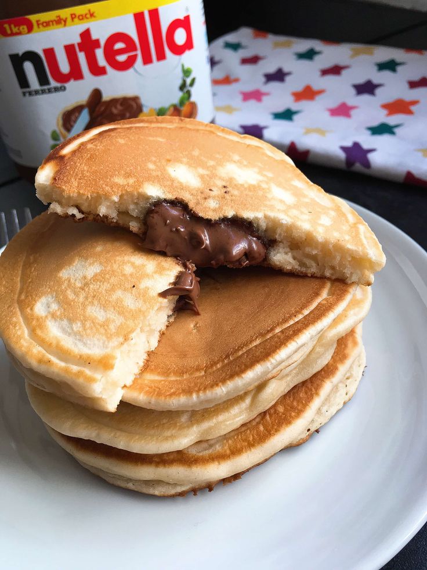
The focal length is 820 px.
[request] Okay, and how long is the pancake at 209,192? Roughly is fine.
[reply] 12 cm.
